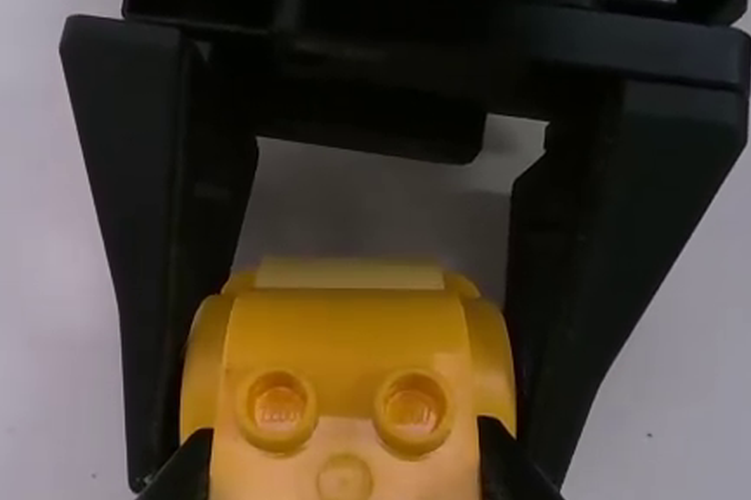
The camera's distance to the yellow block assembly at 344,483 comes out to 3 inches.
